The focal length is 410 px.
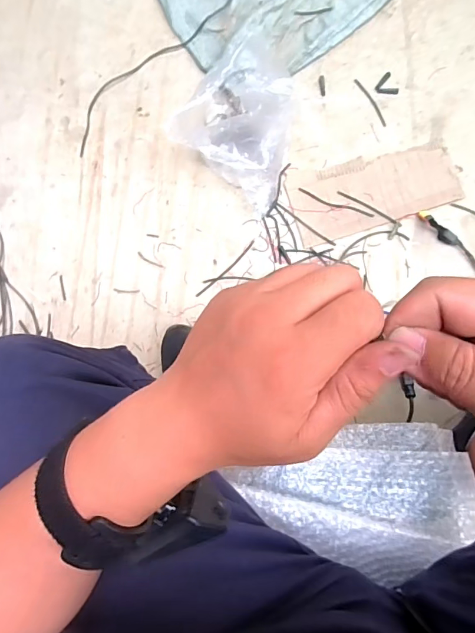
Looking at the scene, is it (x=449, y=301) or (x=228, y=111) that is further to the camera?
(x=228, y=111)

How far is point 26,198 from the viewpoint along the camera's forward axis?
858 mm

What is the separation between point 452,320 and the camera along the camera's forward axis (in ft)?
0.545

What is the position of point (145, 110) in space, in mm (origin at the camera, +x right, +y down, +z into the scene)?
(-191, -429, 853)

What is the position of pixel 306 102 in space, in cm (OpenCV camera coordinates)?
(13.7, -42.2, 80.9)

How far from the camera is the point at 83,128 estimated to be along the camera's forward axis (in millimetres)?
860

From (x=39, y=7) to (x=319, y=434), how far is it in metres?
1.156

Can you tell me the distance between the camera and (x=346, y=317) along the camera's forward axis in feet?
0.535

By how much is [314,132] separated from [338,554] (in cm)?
71.1

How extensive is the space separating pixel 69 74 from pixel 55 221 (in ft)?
1.099

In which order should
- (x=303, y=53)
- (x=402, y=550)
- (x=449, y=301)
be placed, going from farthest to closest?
(x=303, y=53) → (x=402, y=550) → (x=449, y=301)

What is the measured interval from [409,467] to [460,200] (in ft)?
1.669

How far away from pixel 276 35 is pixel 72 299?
670mm

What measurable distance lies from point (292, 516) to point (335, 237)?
49.3 cm

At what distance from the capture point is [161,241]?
0.806 metres

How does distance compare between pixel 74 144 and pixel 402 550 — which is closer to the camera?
pixel 402 550

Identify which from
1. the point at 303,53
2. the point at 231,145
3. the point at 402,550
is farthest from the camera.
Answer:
the point at 303,53

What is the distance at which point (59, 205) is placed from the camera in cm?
84.4

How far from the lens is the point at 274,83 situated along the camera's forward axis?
2.232 ft

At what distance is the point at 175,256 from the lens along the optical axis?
798 millimetres

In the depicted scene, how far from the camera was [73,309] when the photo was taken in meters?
0.819

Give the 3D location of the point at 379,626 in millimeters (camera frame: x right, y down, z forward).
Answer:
(111, 243, 320)
